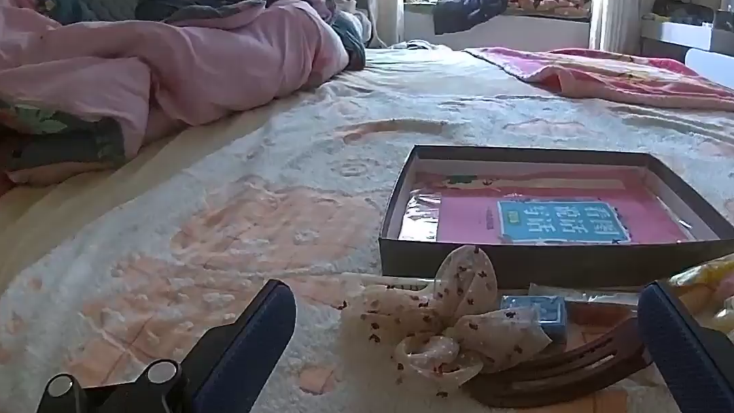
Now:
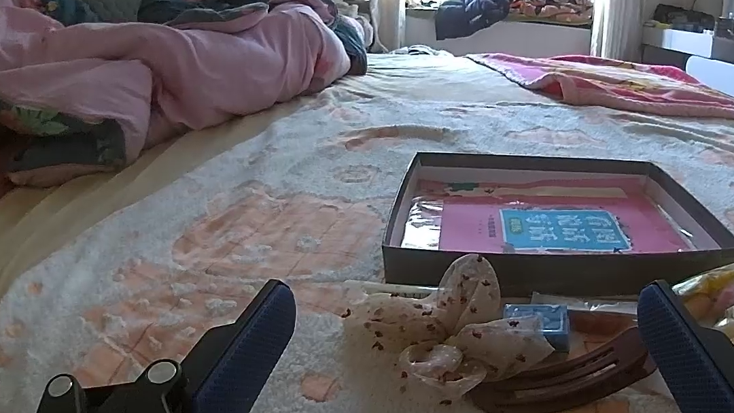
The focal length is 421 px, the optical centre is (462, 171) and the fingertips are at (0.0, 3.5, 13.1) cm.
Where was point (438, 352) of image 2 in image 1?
[435, 344]
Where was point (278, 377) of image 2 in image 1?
[276, 370]
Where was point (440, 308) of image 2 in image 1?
[437, 299]
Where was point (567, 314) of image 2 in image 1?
[565, 305]
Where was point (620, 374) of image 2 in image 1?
[619, 365]
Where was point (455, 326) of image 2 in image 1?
[451, 318]
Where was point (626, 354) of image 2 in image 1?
[625, 344]
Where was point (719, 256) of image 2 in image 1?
[718, 247]
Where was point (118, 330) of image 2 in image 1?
[117, 325]
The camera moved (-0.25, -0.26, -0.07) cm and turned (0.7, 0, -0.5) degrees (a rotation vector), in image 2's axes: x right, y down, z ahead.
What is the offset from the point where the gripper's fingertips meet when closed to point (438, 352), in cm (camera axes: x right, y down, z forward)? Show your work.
In image 1: (435, 344)
Lens distortion: small
Corrected for the turn = (435, 344) rotated by (-0.7, 0, 0.5) degrees = (433, 350)
Shift in x = 433 - 438 = -5 px, too small to triangulate
Depth by eye ≈ 20.7 cm
Right of the camera ≈ -1.2 cm
Down from the camera ≈ 9.6 cm
Offset = (right, down, depth) - fingertips = (-1.2, 9.6, 20.7) - (0.0, 3.5, 13.1) = (-1.2, 6.1, 7.6) cm
Between the fingers? no
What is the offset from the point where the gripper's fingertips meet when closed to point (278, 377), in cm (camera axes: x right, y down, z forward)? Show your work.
In image 1: (276, 370)
Lens distortion: too large to triangulate
Depth by eye ≈ 20.6 cm
Right of the camera ≈ -10.7 cm
Down from the camera ≈ 12.0 cm
Offset = (right, down, depth) - fingertips = (-10.7, 12.0, 20.6) - (0.0, 3.5, 13.1) = (-10.7, 8.5, 7.5) cm
Between the fingers? no
